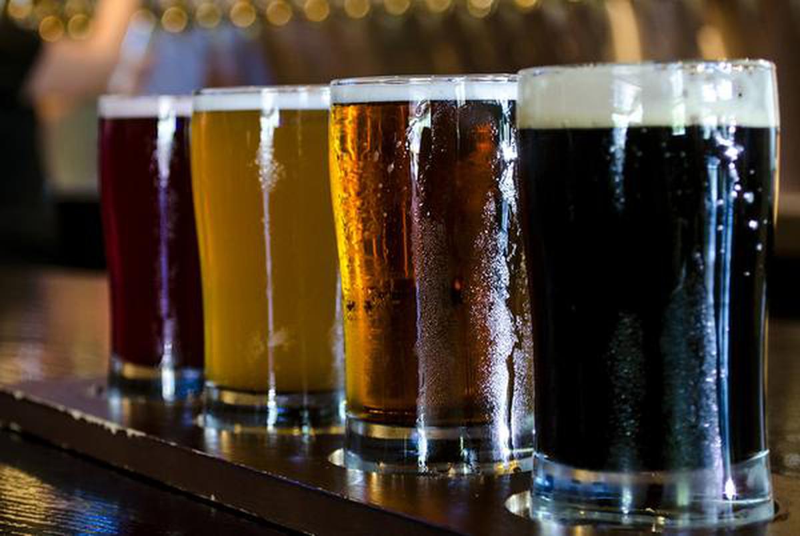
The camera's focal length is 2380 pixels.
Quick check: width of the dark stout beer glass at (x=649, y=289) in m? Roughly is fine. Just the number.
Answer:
0.05
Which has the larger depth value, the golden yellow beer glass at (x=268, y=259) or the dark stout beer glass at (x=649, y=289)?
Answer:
golden yellow beer glass
